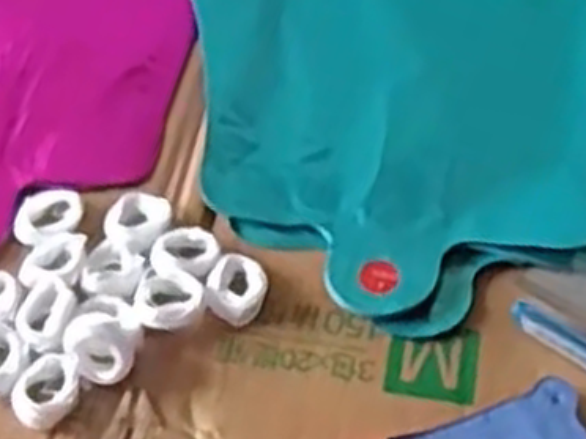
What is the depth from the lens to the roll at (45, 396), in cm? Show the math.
Edges: (46, 352), (46, 431)
Physical size across the line of sight ~ 2.9 cm
Size in the image = 431 - 352 = 79 px
Focal length ~ 1210 px
Distance from the camera = focal length * physical size / size in the image = 1210 * 2.9 / 79 = 44.4 cm
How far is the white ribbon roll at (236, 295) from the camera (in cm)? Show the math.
Edges: (235, 252), (236, 328)
Physical size across the line of sight ~ 2.9 cm
Size in the image = sqrt((236 - 235)**2 + (328 - 252)**2) = 76 px
Distance from the camera = focal length * physical size / size in the image = 1210 * 2.9 / 76 = 46.2 cm
